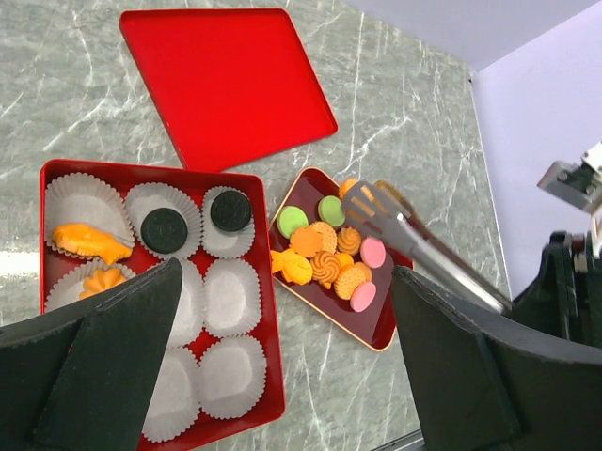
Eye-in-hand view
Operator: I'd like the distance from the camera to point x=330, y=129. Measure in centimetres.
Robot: Approx. 55.3cm.
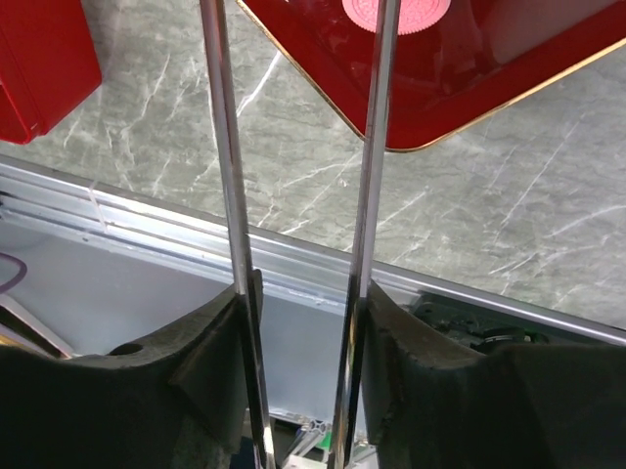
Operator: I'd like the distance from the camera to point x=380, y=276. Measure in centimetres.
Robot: Approx. 33.8cm.
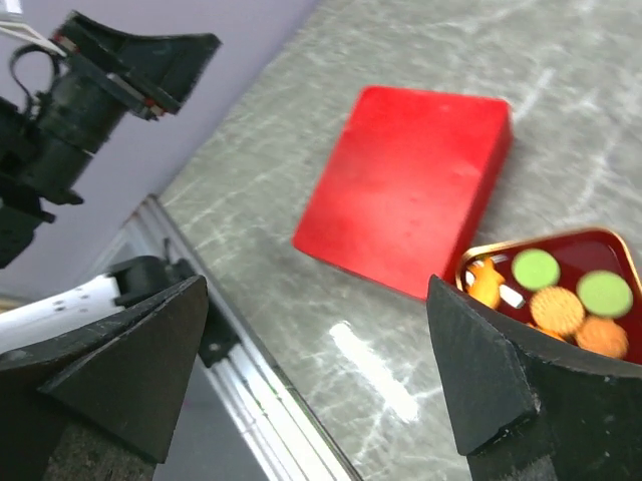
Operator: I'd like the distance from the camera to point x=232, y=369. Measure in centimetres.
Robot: Approx. 57.4cm.
